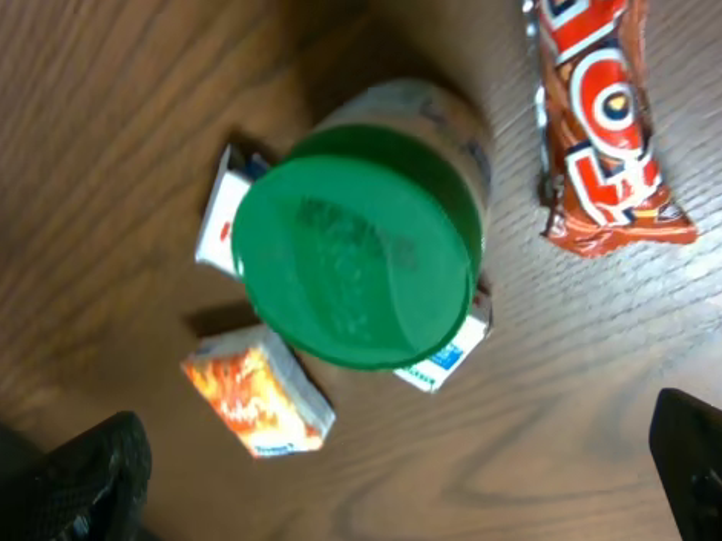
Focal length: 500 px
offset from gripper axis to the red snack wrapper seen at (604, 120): 6.1 cm right, then 5.0 cm up.
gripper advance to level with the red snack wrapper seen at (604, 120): 7.3 cm.
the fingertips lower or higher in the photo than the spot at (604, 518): Higher.
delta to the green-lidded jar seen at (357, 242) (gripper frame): 0.7 cm left, then 2.6 cm up, then 3.9 cm forward.
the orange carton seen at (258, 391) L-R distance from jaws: 6.6 cm left.
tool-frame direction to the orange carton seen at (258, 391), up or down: Down.
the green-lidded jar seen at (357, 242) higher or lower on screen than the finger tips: Higher.
